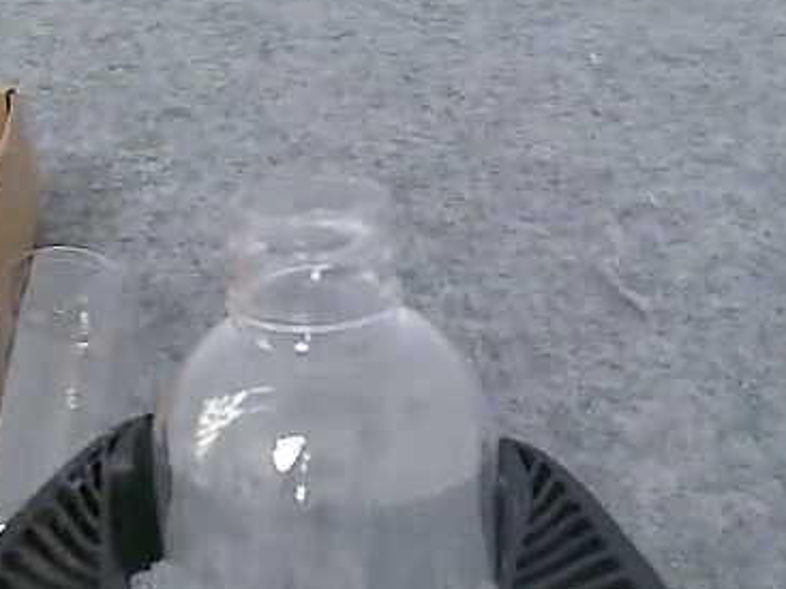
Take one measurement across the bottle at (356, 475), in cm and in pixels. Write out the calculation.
Physical size ~ 4.1 cm
Opposite edges: (168, 475), (491, 475)
Size in the image = 491 - 168 = 323 px
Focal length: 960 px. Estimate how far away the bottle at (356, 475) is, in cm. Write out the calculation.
Distance from the camera = focal length * physical size / size in the image = 960 * 4.1 / 323 = 12.2 cm
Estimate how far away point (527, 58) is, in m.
0.450
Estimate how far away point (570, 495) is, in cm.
11.1
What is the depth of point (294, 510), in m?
0.122
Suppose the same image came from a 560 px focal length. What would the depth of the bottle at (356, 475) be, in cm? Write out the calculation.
Distance from the camera = focal length * physical size / size in the image = 560 * 4.1 / 323 = 7.1 cm
